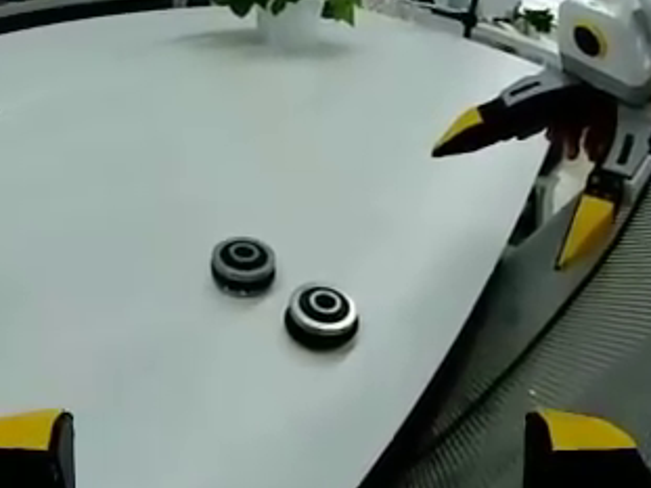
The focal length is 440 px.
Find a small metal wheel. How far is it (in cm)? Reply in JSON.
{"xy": [319, 317], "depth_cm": 25.6}
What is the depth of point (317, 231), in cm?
35.9
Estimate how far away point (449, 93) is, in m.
0.84
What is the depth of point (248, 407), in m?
0.21
